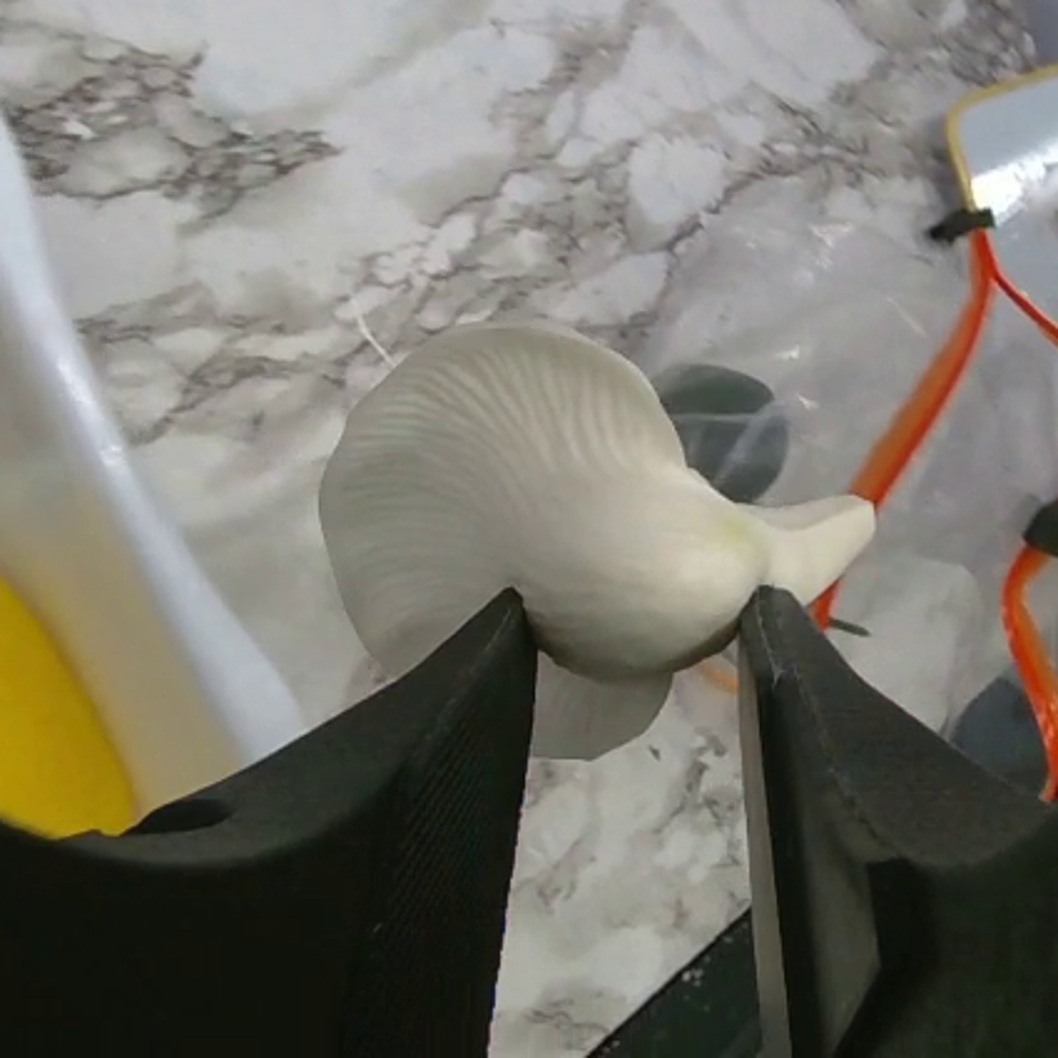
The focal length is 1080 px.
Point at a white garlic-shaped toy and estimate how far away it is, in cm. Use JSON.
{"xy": [506, 484], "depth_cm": 14.1}
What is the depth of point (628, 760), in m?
0.473
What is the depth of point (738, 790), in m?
0.509
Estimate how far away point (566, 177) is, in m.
0.487
